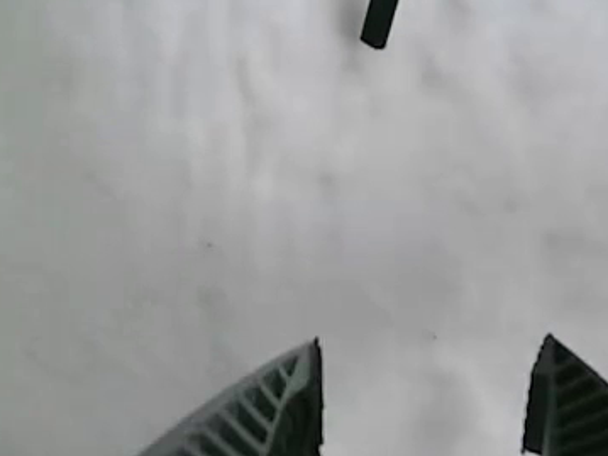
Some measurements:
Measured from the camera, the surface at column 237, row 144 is 140 millimeters away.
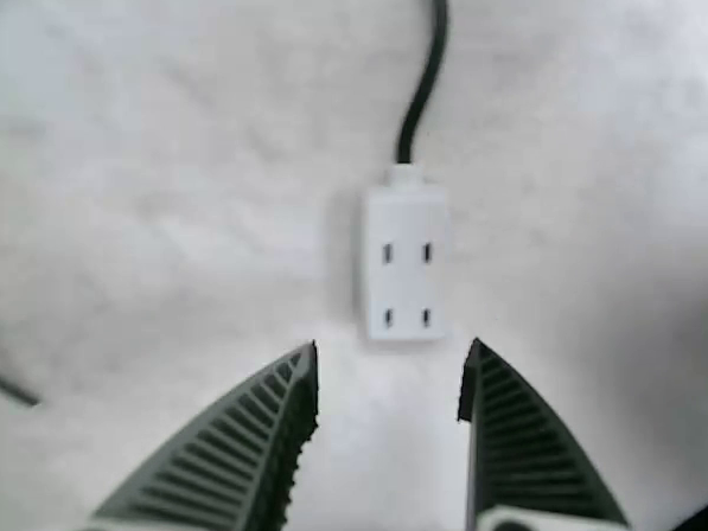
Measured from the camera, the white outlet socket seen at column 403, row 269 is 186 millimeters away.
